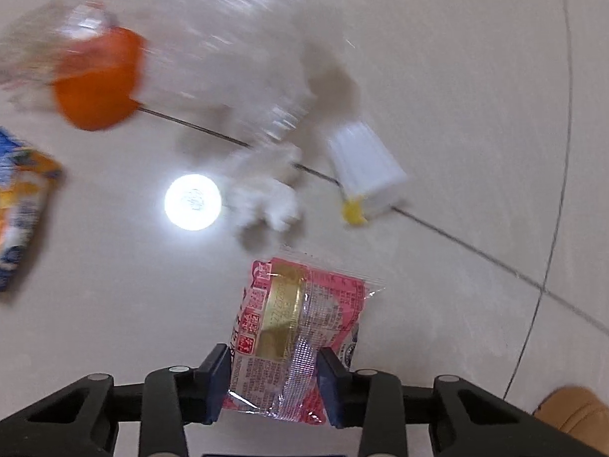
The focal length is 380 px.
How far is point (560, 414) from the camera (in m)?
0.191
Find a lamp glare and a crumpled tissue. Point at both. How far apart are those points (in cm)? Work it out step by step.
Lamp glare: at (193, 202), depth ≈ 20.6 cm
Crumpled tissue: at (266, 191), depth ≈ 17.2 cm
Difference in the image plane ≈ 4.1 cm
Depth difference = 20.6 - 17.2 = 3.4 cm
Total distance = √(difference in the image plane² + depth difference²) = √(4.1² + 3.4²) = 5.3 cm
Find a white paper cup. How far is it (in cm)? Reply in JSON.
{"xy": [366, 166], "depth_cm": 18.1}
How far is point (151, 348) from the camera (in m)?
0.205
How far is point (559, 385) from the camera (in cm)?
20.4
